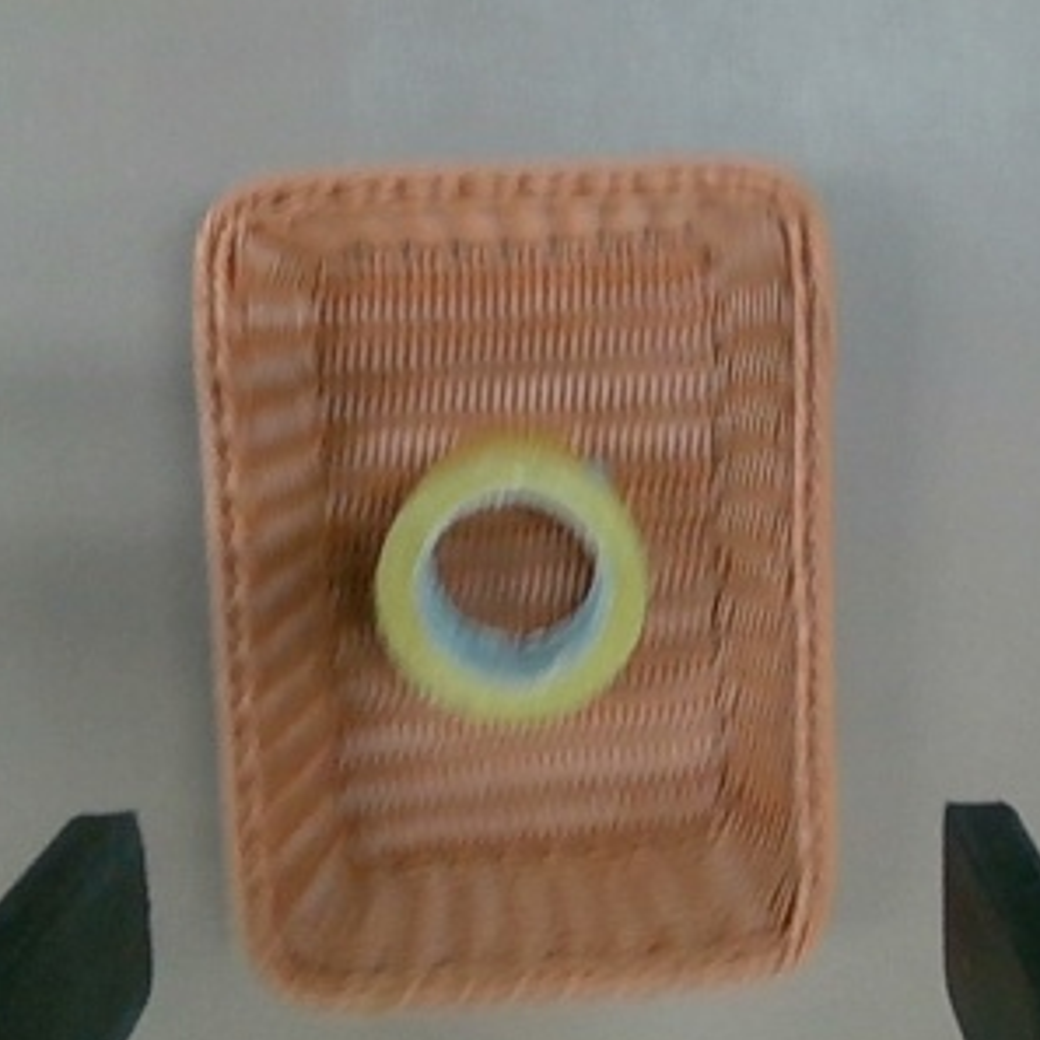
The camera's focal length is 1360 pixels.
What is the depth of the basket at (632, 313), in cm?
54.8
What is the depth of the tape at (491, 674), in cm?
56.3
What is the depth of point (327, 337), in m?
0.567
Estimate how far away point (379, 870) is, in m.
0.593
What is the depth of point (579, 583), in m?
0.584
